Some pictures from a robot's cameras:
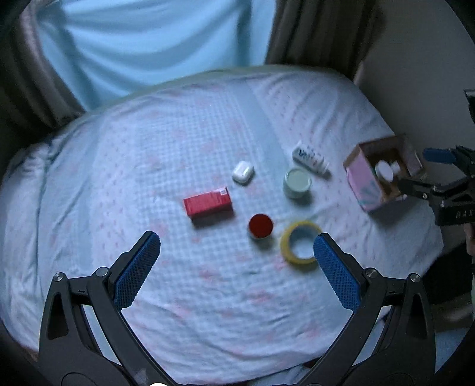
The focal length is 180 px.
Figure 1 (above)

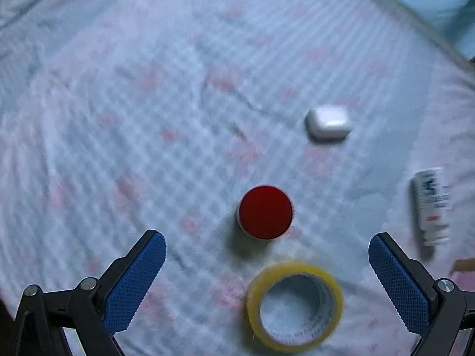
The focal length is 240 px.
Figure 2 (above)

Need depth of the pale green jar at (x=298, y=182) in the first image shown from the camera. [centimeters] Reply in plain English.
From where the picture was taken, the pale green jar at (x=298, y=182) in the first image shown is about 42.0 centimeters away.
